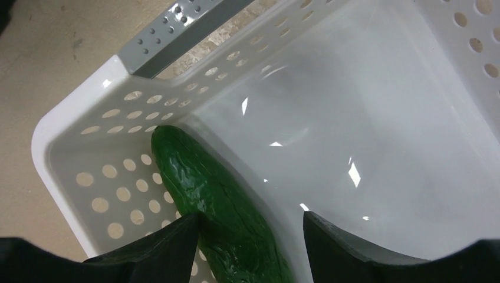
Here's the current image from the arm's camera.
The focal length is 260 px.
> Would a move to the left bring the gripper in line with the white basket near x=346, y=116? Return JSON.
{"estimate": false}
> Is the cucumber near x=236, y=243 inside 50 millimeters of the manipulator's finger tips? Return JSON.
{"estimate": true}
